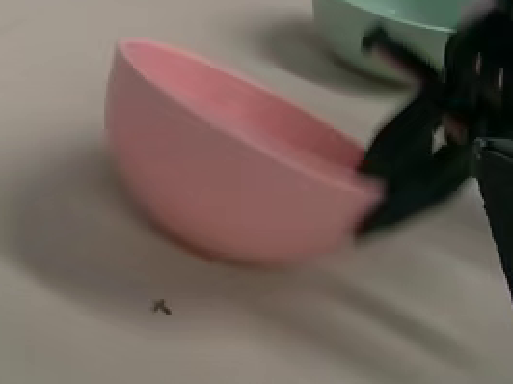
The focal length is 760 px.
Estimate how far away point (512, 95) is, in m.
0.272
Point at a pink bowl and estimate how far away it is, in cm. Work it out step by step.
Pixel: (232, 166)
Edges: (107, 107), (352, 229)
Apparent size = sqrt((352 - 107)**2 + (229 - 107)**2) = 274 px
Actual size ~ 10.3 cm
Distance from the camera = focal length * actual size / apparent size = 760 * 10.3 / 274 = 28.6 cm
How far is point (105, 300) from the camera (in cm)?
27.7
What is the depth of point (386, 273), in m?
0.314
